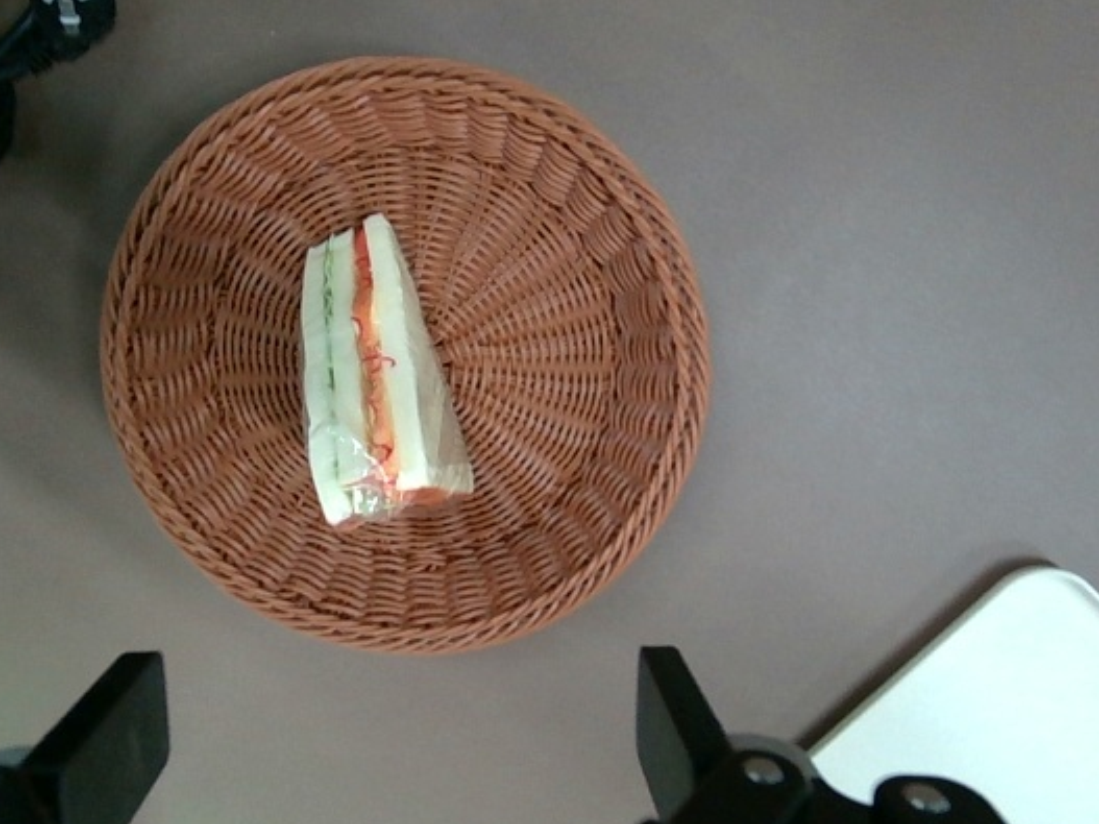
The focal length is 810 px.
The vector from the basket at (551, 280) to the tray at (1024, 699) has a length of 0.379 metres.
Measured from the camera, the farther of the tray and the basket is the tray.
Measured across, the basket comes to 0.289 metres.
